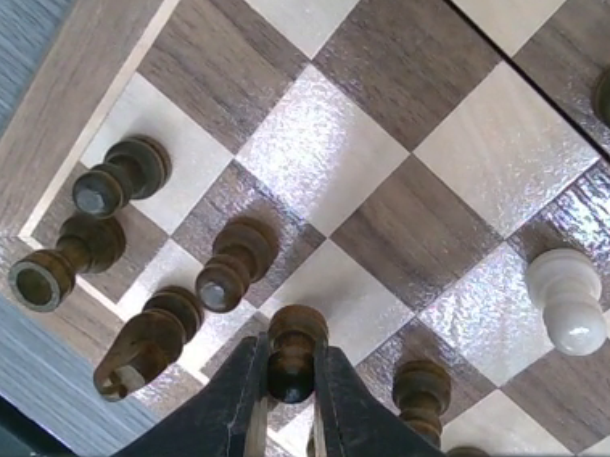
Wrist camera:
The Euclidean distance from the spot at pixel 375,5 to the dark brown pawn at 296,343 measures 7.7 cm.
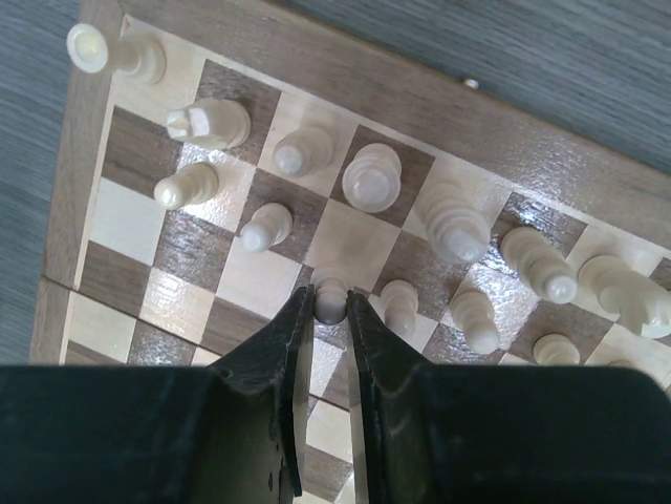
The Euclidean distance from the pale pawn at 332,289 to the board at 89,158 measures 11.5 cm.
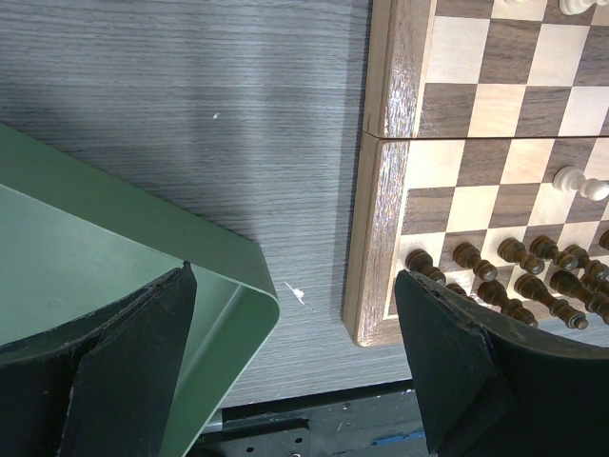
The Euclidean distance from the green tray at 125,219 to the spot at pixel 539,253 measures 25.2 cm.
